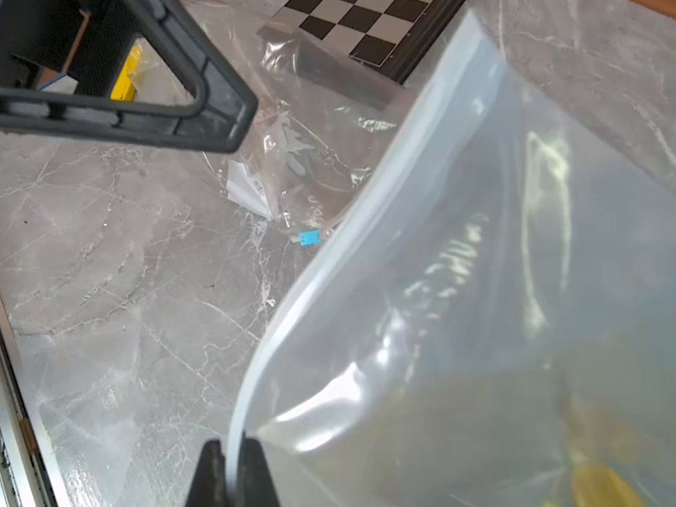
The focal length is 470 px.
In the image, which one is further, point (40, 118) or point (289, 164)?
point (289, 164)

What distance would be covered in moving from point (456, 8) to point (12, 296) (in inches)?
22.14

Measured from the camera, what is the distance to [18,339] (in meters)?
0.368

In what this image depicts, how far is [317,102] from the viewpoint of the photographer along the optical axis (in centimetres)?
50.2

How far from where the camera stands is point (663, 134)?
483 mm

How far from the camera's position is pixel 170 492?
326 mm

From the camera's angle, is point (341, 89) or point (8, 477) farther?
point (341, 89)

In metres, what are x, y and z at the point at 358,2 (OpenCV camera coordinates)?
(0.021, -0.267, 0.522)

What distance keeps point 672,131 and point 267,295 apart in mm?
389

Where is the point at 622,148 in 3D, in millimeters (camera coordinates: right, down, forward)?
(244, -91, 475)

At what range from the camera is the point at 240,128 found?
118 mm

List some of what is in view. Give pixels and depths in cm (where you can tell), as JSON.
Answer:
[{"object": "zip-top bag", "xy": [519, 297]}, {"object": "white paper slip", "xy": [249, 186], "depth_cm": 44.8}]

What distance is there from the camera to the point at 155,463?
13.13 inches

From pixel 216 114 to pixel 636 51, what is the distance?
21.91 inches

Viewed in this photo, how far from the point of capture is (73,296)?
0.387 m

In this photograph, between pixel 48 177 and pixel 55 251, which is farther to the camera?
pixel 48 177

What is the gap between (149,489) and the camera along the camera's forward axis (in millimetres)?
326

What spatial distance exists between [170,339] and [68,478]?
0.383 feet
